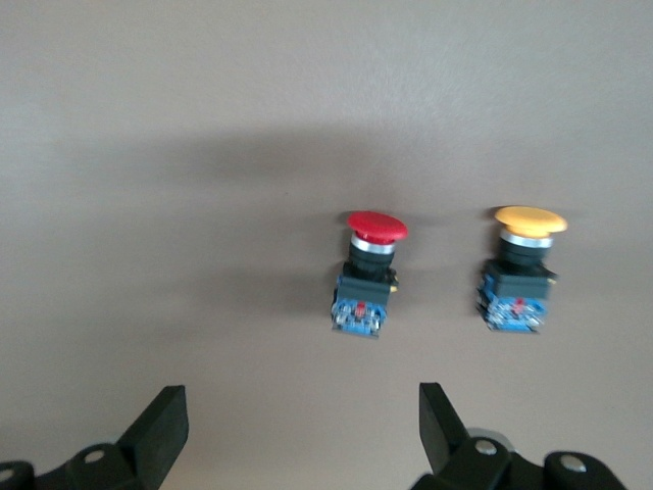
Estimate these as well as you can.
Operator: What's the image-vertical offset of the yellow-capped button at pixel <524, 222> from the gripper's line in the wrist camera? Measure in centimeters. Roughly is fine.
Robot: 7 cm up
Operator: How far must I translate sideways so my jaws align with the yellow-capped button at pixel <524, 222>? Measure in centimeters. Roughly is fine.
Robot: 13 cm right
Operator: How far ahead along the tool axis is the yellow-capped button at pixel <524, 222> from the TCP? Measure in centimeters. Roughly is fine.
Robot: roughly 7 cm
